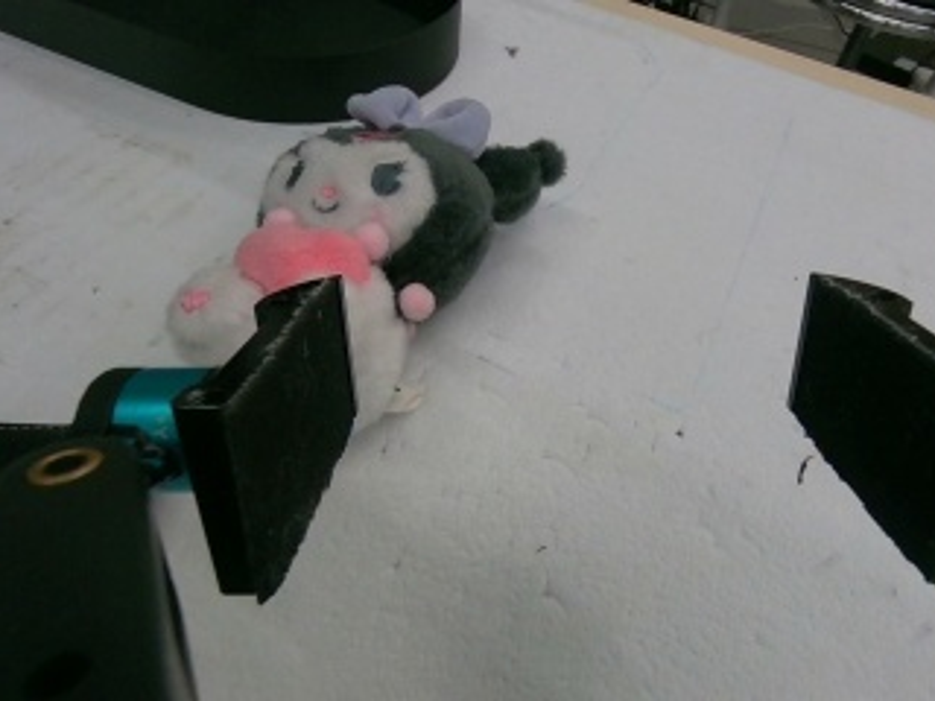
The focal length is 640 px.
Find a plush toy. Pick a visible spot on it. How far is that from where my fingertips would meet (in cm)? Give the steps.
Where the fingertips would meet: at (572, 387), depth ≈ 11.2 cm
Plush toy: at (346, 246), depth ≈ 15.5 cm
Ahead = object depth - fingertip depth = 15.5 - 11.2 = 4.3 cm
Right of the fingertips ≈ -5.2 cm
Down from the fingertips ≈ -3.2 cm
Total distance = sqrt(ahead^2 + right^2 + down^2) = sqrt(4.3^2 + (-5.2)^2 + (-3.2)^2) = 7.5 cm
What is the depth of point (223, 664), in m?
0.140
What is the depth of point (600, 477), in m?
0.179
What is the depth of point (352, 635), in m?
0.146
